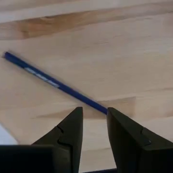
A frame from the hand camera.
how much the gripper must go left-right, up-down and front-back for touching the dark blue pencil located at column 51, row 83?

left by 43 millimetres, up by 5 millimetres and forward by 55 millimetres

